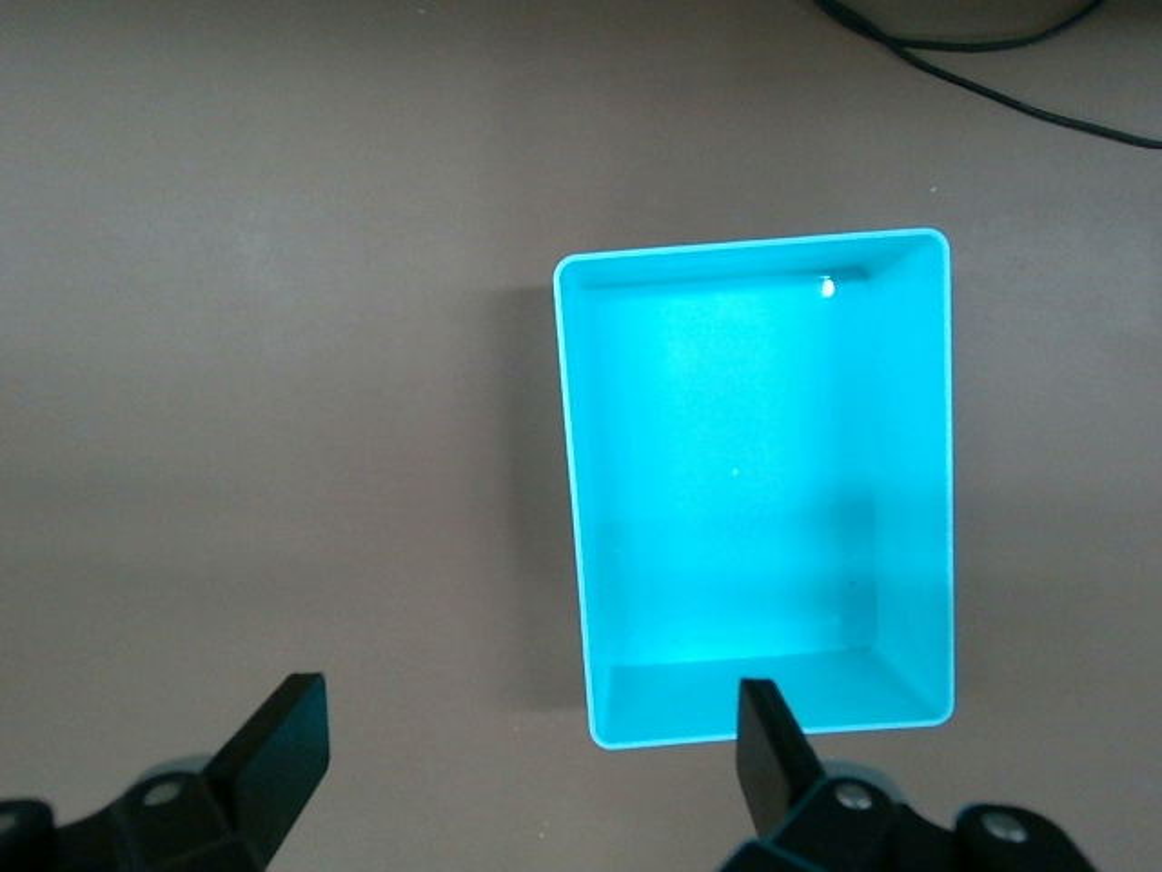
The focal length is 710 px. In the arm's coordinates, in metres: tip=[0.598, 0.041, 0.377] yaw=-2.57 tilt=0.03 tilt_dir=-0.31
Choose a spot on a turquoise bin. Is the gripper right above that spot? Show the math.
Turquoise bin: pixel (756, 386)
Going straight down, the gripper lands at: (572, 497)
Gap right in the image ≈ 0.136 m
Gap up in the image ≈ 0.064 m
Image right, in the arm's axes = (cos(yaw), sin(yaw)) = (cos(-2.57), sin(-2.57)) = (-0.841, -0.541)
Image up, in the arm's axes = (-sin(yaw), cos(yaw)) = (0.541, -0.841)
Move = gap right × image right + gap up × image up = 0.136 × (-0.841, -0.541) + 0.064 × (0.541, -0.841) = (-0.080, -0.127) m
New position = tip + move = (0.598, 0.041) + (-0.080, -0.127) = (0.518, -0.086) m
Length of the move = √((-0.080)² + (-0.127)²) = 0.150 m
Lined up (within 0.02 m)? 0.150 ≥ 0.02, so no
